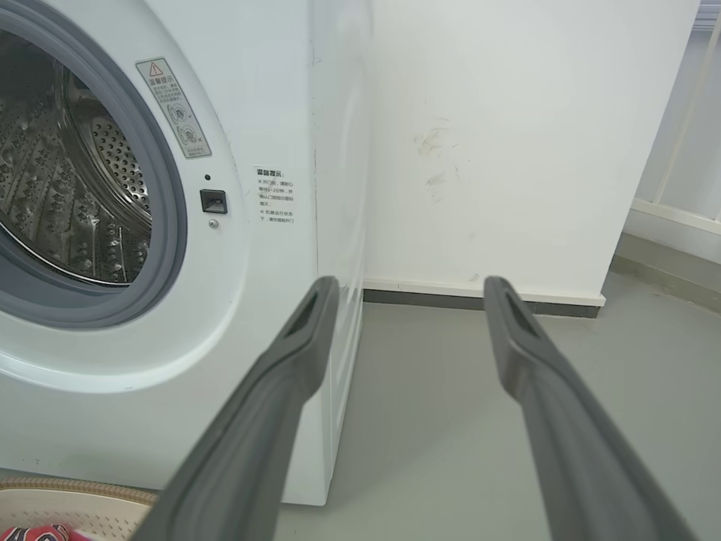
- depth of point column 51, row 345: 19.1 inches
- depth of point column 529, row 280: 39.4 inches
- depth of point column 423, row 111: 33.8 inches
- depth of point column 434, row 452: 25.9 inches
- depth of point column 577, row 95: 31.0 inches
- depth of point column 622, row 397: 29.3 inches
